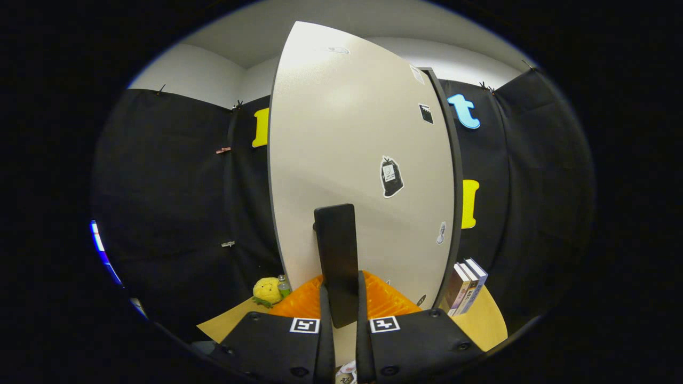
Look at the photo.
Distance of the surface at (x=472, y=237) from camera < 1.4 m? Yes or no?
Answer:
Yes.
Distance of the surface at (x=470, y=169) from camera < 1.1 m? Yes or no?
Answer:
Yes.
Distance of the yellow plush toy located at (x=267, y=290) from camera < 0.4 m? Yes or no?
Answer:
No.
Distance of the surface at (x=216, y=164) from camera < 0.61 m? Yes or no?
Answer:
No.
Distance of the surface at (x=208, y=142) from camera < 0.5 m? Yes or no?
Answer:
No.
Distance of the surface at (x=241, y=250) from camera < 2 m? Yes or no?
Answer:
Yes.
